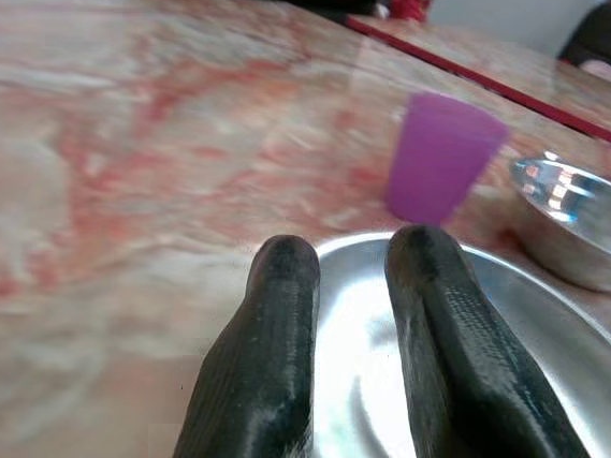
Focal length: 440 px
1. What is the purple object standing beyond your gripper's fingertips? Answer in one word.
Cup
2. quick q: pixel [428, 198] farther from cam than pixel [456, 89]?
No.
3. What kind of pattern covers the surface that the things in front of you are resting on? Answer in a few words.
Blotchy, reddish marbling on cream
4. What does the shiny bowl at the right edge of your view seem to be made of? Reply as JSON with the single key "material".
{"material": "metal"}
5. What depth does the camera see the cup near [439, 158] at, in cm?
Depth: 27.5 cm.
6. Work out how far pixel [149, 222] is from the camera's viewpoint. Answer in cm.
Around 27.2 cm.
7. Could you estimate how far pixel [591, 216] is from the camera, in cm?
Approximately 33.5 cm.
